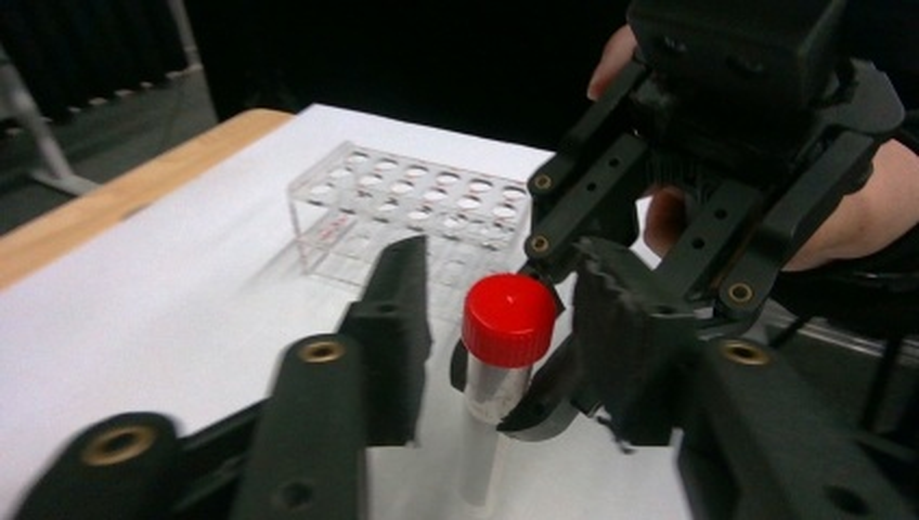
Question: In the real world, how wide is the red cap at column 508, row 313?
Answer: 0.8 in

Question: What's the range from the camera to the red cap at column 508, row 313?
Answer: 4.1 in

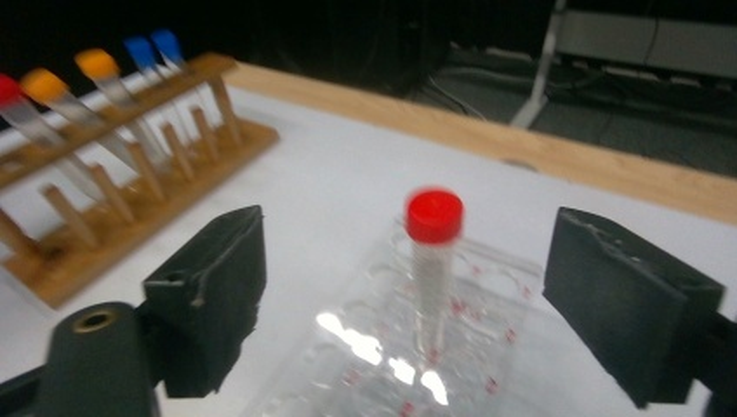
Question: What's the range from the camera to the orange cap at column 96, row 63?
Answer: 10.7 in

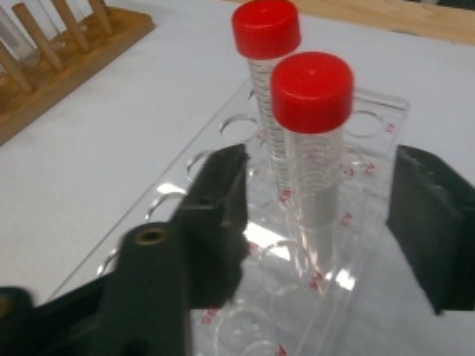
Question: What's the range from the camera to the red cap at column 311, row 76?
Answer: 3.5 in

